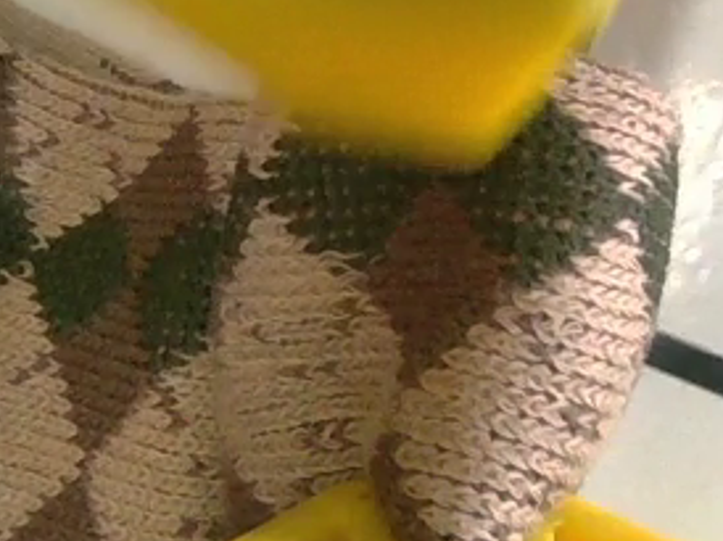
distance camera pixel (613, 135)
0.080 meters.
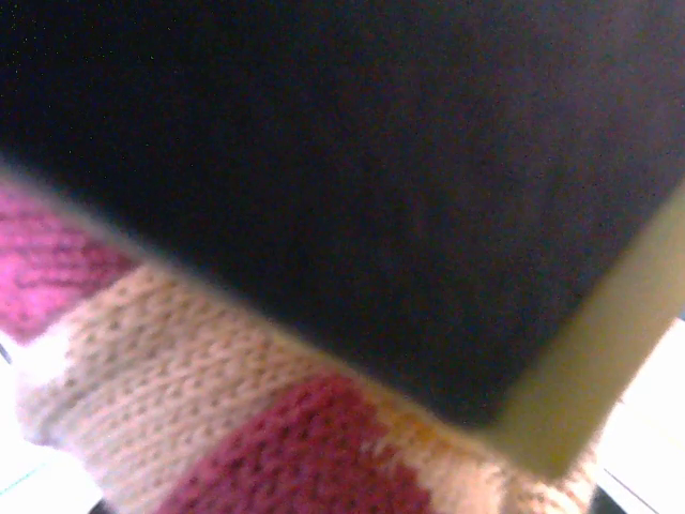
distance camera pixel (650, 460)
0.408 meters.
